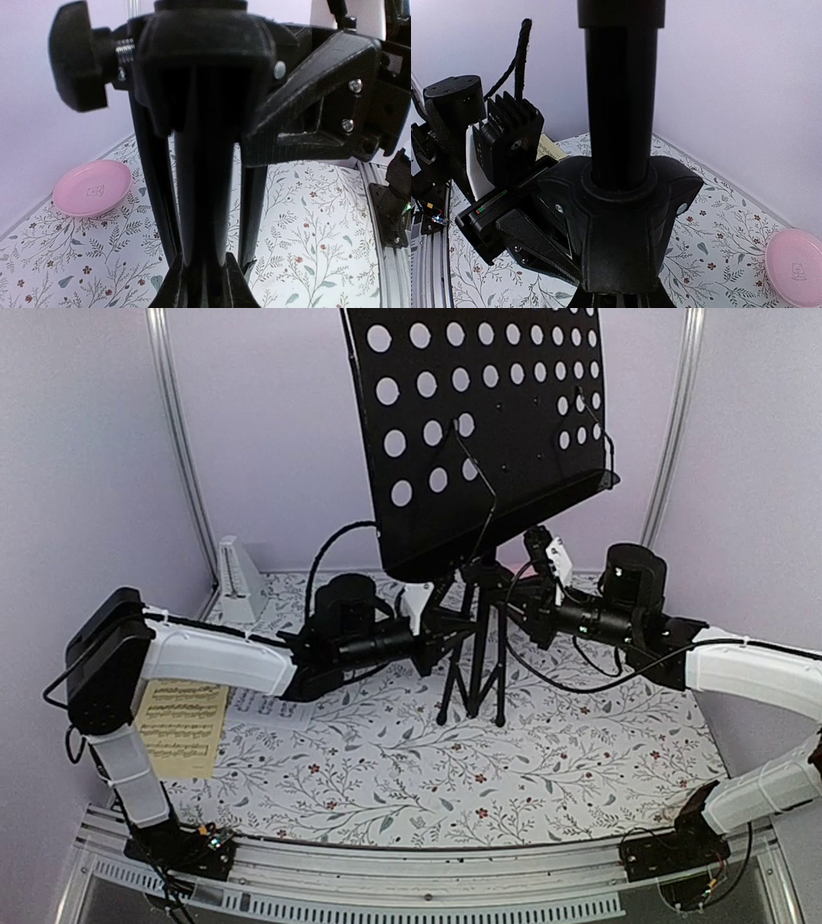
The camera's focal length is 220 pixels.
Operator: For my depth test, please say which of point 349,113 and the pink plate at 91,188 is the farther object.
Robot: the pink plate at 91,188
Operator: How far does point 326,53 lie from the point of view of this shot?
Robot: 8cm
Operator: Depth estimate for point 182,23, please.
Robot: 3cm
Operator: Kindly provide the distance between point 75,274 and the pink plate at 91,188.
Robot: 22cm
